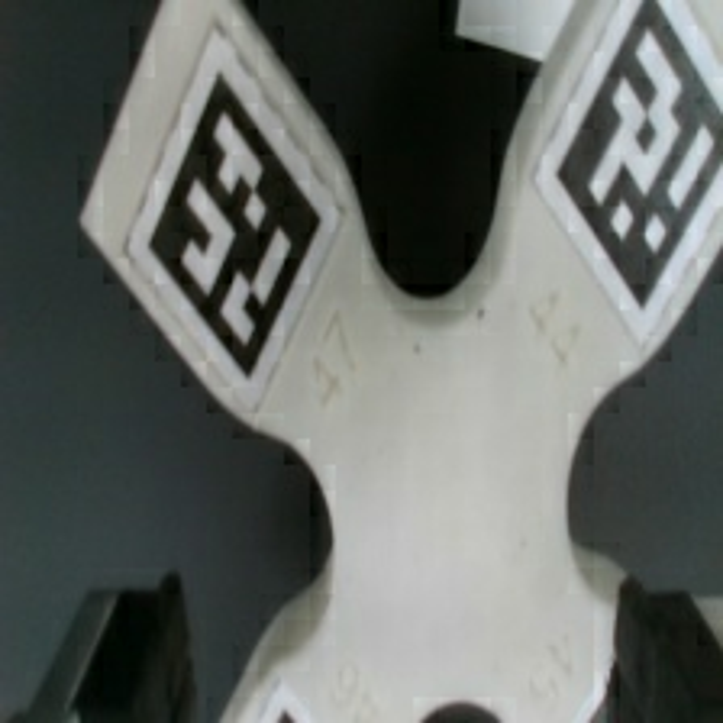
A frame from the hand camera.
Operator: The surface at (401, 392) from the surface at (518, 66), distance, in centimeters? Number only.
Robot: 5.8
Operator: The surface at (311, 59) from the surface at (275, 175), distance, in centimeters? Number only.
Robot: 4.1
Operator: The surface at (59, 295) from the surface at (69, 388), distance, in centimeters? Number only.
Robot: 1.3
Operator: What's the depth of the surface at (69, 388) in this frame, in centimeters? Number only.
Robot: 12.7
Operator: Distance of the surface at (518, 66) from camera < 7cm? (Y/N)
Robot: N
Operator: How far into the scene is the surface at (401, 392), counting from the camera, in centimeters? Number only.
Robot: 8.6
